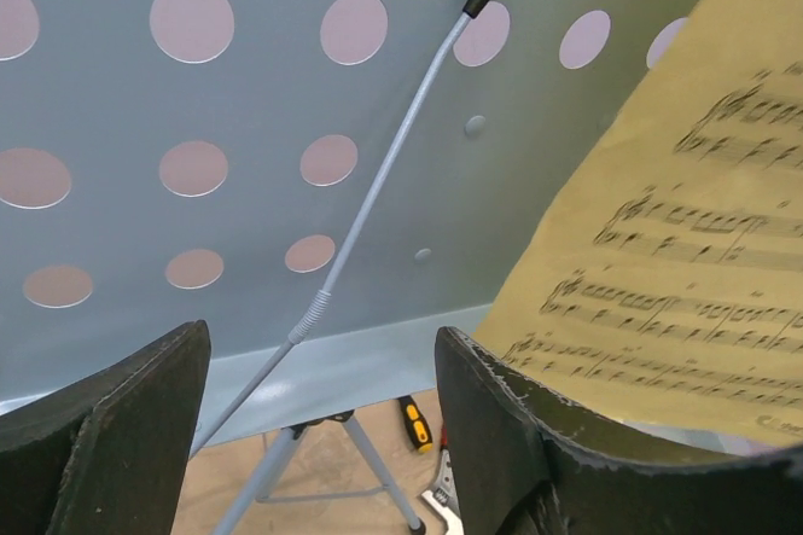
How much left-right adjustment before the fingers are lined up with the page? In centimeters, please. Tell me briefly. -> About 13.0 cm to the right, I think.
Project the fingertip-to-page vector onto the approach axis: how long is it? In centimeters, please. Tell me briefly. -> 3.1 cm from the fingertips.
